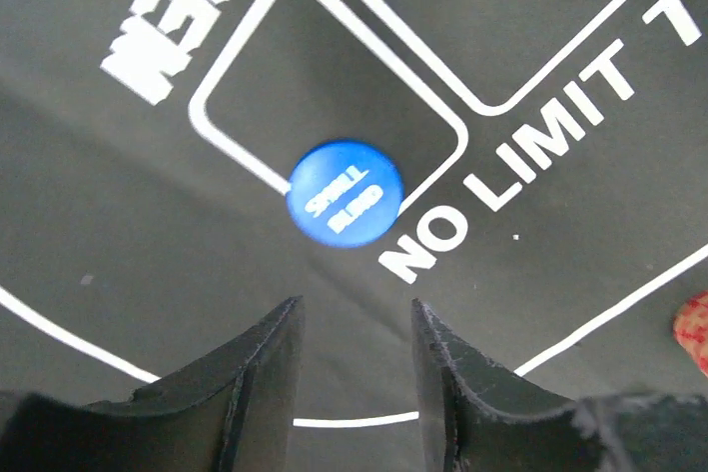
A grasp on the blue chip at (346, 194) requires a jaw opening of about 1.9 inches.
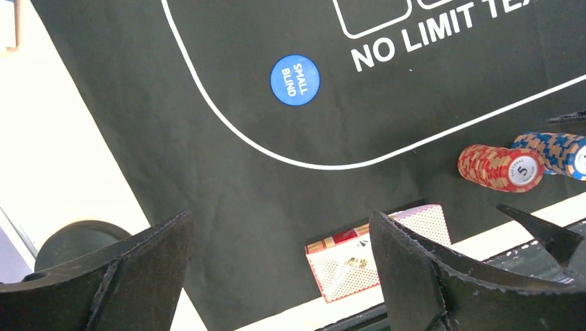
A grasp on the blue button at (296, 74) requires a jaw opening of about 1.9 inches.
